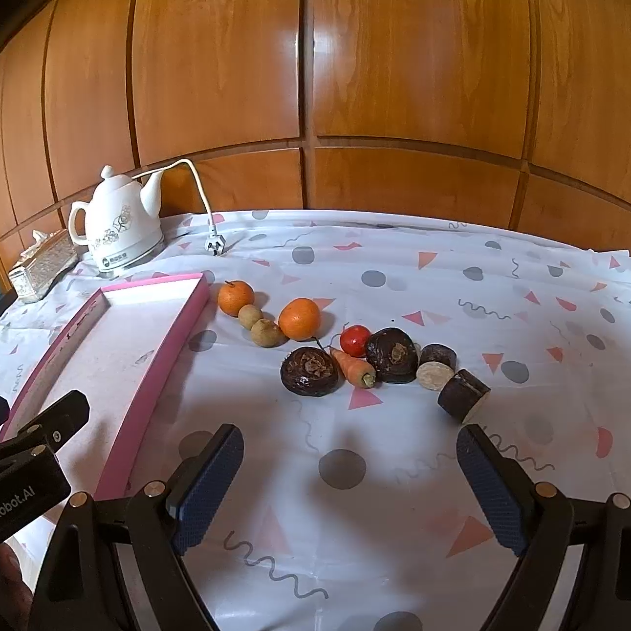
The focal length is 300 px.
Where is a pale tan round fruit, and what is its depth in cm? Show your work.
Location: (264, 332)
Opposite edges: (257, 321), (273, 346)
Apparent size = √((273 - 257)² + (346 - 321)²) = 30 px
Physical size ≈ 2.7 cm
Distance from the camera = focal length · physical size / apparent size = 300 · 2.7 / 30 = 27.0 cm
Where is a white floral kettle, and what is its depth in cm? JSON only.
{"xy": [120, 215], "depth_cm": 35.7}
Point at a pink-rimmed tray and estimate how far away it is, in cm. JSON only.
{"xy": [118, 349], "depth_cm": 25.8}
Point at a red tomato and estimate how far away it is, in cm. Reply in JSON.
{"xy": [354, 338], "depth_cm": 25.9}
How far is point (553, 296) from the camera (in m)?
0.36
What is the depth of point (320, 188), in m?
0.48
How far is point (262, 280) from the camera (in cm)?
36.0
